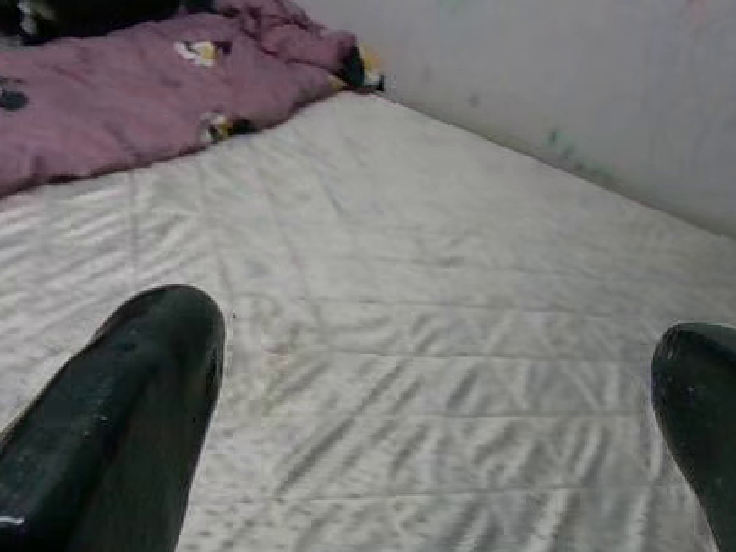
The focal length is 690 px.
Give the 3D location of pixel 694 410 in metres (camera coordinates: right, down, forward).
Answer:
(0.045, 0.018, 0.091)

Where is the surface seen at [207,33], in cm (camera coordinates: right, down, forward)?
(-33.1, -50.0, 143.3)

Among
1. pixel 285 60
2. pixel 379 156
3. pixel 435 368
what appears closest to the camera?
pixel 435 368

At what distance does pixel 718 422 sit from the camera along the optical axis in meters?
0.085

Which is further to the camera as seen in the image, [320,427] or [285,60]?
[285,60]

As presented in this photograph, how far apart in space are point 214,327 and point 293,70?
137.7 centimetres

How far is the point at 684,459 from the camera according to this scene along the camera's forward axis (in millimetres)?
94

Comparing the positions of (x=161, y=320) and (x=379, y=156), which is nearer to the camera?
(x=161, y=320)

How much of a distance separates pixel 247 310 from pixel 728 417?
69.7 centimetres

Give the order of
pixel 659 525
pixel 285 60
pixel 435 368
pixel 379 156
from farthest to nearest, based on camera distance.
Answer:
1. pixel 285 60
2. pixel 379 156
3. pixel 435 368
4. pixel 659 525

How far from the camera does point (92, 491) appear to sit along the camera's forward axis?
6.1cm

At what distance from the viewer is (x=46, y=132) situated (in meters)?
0.964

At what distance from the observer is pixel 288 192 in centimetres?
102.3

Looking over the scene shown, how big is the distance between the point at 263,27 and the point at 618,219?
86.0 centimetres

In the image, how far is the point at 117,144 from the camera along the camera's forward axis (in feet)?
3.284

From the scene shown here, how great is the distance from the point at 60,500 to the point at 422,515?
21.29 inches

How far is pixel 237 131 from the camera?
3.826 ft

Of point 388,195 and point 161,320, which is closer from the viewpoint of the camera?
point 161,320

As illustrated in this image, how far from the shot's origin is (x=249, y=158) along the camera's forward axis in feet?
3.609

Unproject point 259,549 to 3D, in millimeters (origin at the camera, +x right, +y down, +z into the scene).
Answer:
(-80, 202, 506)

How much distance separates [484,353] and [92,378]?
734mm

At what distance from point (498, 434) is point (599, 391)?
17.0 cm

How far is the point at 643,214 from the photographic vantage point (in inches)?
50.65
